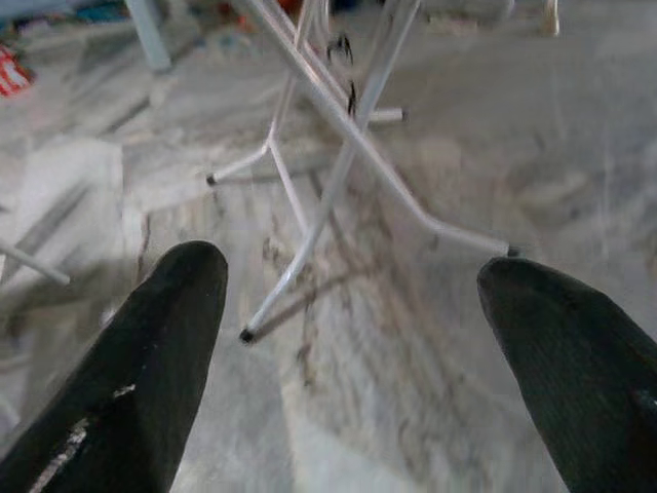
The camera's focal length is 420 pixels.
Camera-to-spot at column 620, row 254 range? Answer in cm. 88.6 centimetres.
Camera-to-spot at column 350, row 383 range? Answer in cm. 79.1 centimetres.
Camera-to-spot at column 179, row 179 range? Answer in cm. 117.7 centimetres.
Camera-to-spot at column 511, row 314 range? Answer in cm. 8.9 centimetres.
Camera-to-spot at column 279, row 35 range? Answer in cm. 47.2 centimetres.
